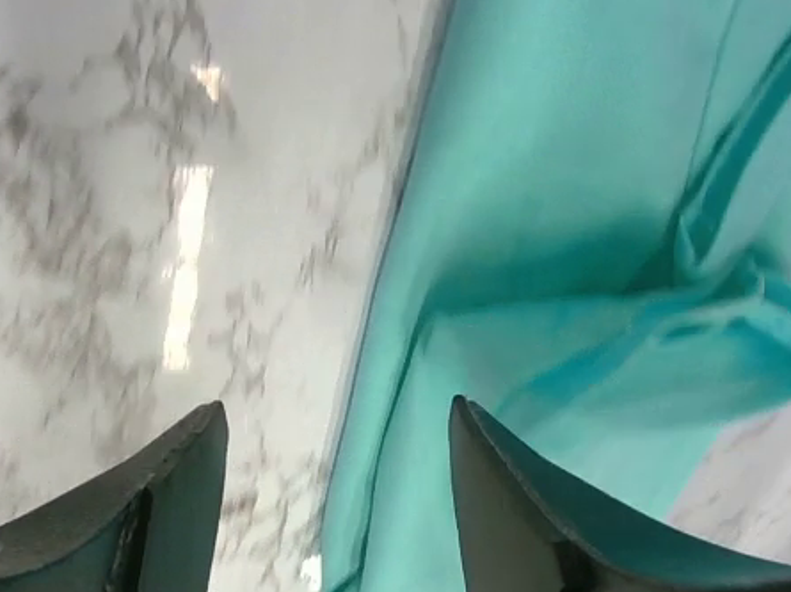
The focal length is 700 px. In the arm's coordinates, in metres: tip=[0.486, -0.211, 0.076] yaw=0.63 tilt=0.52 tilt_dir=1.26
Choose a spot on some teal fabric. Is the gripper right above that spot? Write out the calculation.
Teal fabric: at (662, 109)
Spot straight below the gripper: (235, 273)
Error right in the picture ≈ 0.135 m
Error up in the picture ≈ 0.035 m
Picture right, in the arm's axes = (cos(yaw), sin(yaw)) = (cos(0.63), sin(0.63)) = (0.808, 0.589)
Picture up, in the arm's axes = (-sin(yaw), cos(yaw)) = (-0.589, 0.808)
Move = error right × picture right + error up × picture up = 0.135 × (0.808, 0.589) + 0.035 × (-0.589, 0.808) = (0.088, 0.108) m
Goal = tip + move = (0.486, -0.211) + (0.088, 0.108) = (0.574, -0.103) m
Length of the move = √(0.088² + 0.108²) = 0.139 m
Lined up (within 0.02 m)? 0.139 ≥ 0.02, so no
